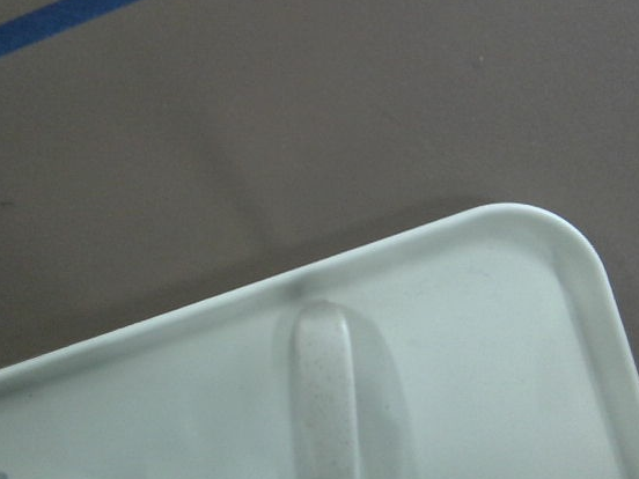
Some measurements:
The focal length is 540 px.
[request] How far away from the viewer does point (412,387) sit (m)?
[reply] 0.181 metres
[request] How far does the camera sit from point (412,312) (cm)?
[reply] 18.0 centimetres
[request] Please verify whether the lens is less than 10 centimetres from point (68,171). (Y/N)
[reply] N
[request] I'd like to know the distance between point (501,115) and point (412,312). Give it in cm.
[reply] 7.2 centimetres
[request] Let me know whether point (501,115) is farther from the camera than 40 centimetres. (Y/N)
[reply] N
